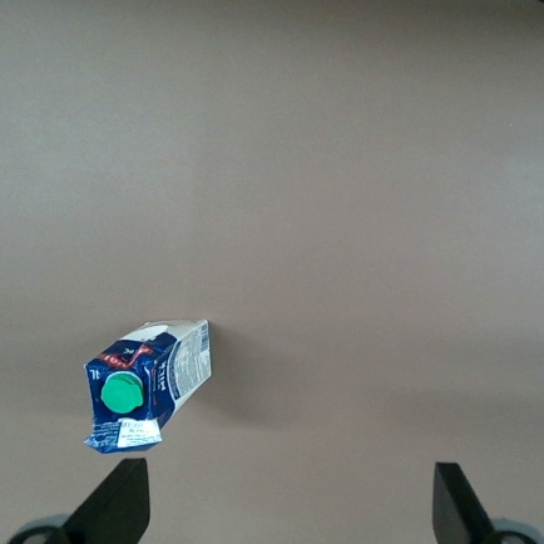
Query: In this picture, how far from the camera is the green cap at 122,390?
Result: 39.0 cm
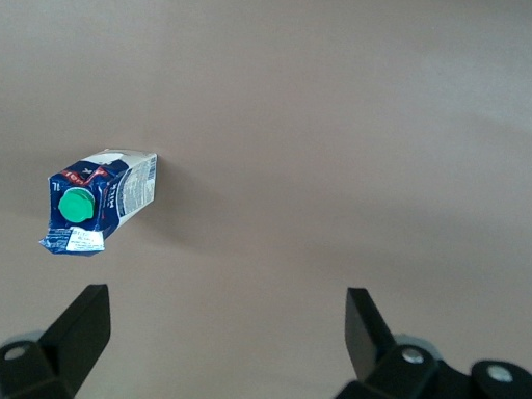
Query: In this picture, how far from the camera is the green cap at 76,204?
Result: 38.4 cm
